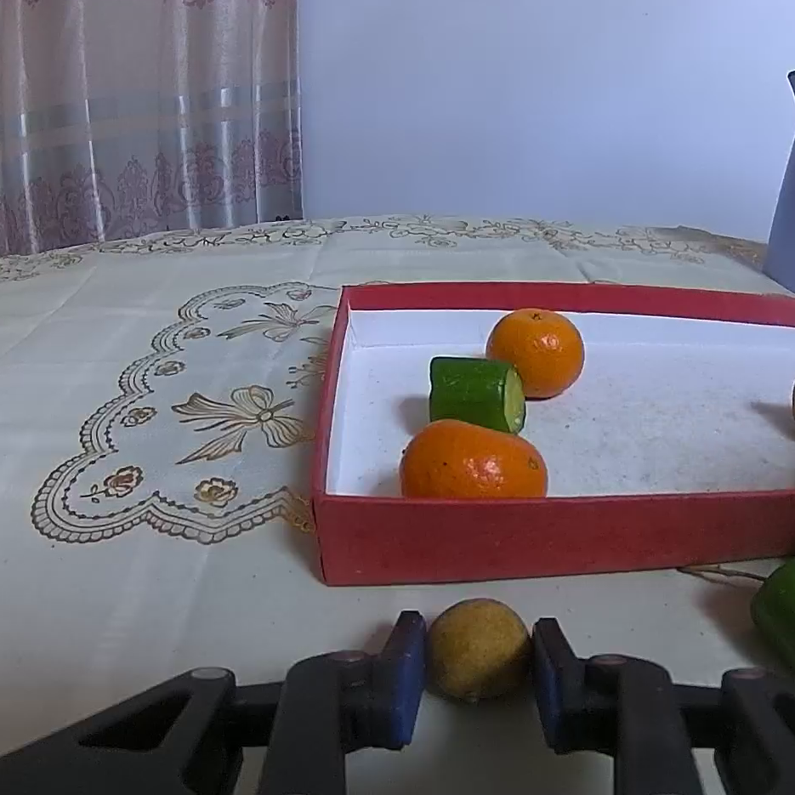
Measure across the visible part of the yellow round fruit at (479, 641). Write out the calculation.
Actual size ≈ 2.4 cm
Edges: (479, 599), (479, 700)
Apparent size = 700 - 599 = 101 px
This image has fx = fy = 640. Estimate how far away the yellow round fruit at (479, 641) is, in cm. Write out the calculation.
Depth = focal length × actual size / apparent size = 640 × 2.4 / 101 = 15.2 cm
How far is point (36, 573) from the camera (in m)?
0.176
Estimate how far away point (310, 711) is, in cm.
8.3
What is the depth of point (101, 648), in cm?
15.6
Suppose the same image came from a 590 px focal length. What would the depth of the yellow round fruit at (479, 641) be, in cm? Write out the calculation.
Depth = focal length × actual size / apparent size = 590 × 2.4 / 101 = 14.0 cm
